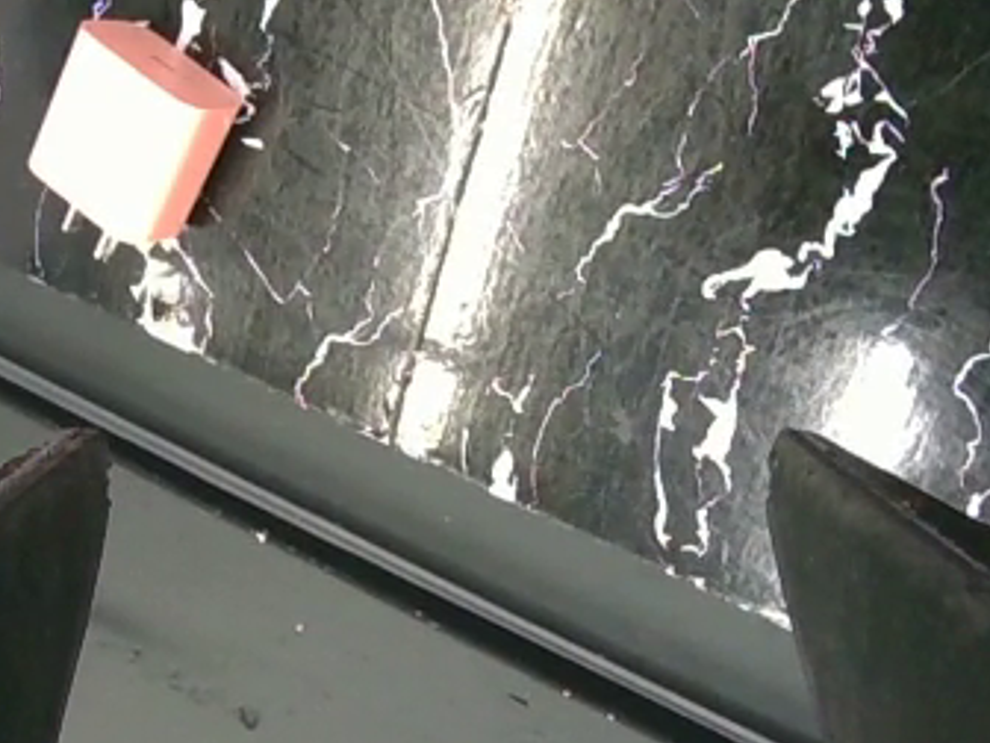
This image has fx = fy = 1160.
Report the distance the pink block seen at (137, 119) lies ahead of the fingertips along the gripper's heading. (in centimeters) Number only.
13.8

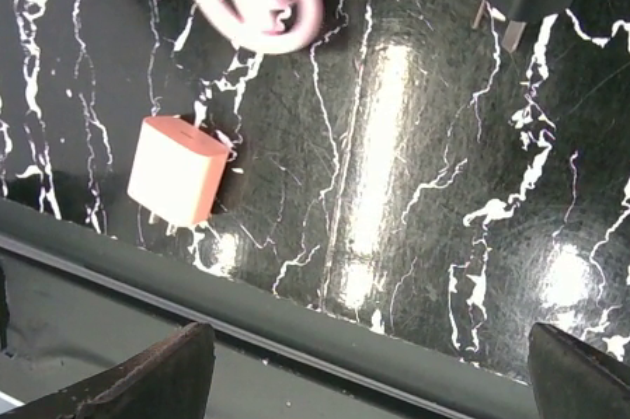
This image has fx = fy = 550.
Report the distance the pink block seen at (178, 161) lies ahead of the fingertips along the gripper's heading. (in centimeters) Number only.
13.2

